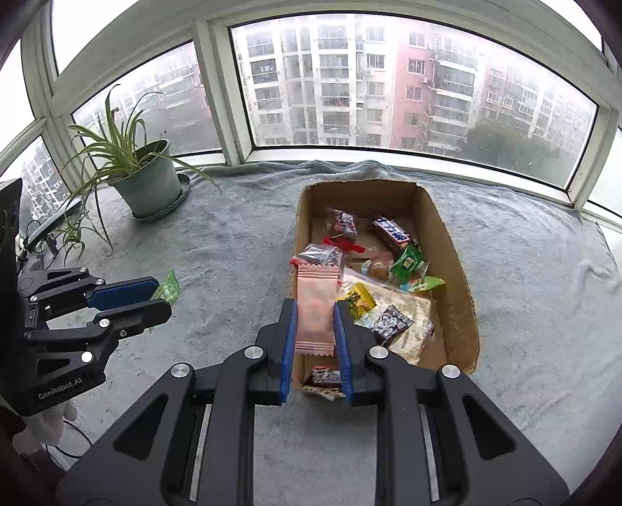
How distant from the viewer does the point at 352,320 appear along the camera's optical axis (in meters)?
0.102

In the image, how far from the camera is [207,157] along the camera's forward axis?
1.689ft

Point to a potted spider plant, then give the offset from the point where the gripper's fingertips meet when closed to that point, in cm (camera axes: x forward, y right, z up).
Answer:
(143,175), offset (20.7, -30.2, 16.2)

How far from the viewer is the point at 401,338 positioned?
197 mm

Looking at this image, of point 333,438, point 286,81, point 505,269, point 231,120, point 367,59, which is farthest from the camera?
point 231,120

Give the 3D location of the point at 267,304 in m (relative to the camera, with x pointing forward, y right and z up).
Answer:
(0.282, -0.055, -0.071)

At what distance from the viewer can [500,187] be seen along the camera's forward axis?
39.3cm

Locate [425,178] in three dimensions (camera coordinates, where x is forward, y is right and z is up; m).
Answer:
(0.424, 0.224, 0.134)

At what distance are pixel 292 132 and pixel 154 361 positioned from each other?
0.479 meters

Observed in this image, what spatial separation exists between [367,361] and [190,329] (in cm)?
26.4

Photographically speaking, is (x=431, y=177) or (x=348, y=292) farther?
(x=431, y=177)

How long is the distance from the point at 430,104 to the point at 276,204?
1.148 feet

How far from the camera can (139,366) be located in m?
0.224

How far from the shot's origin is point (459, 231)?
1.091ft

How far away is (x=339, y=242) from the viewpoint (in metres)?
0.291

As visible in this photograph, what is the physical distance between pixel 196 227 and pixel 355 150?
0.345 meters

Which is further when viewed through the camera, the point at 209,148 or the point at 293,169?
the point at 209,148

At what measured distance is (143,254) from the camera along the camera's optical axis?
1.158 feet
